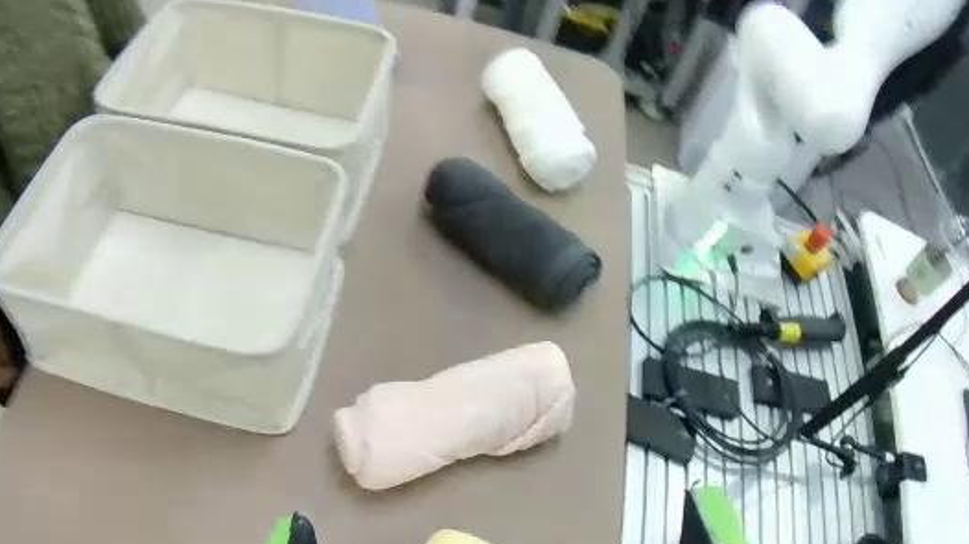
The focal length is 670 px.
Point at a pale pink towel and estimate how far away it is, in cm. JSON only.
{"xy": [500, 402], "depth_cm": 56.7}
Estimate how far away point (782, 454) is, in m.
0.85
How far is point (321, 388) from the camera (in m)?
0.63
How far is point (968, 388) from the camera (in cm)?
89.5
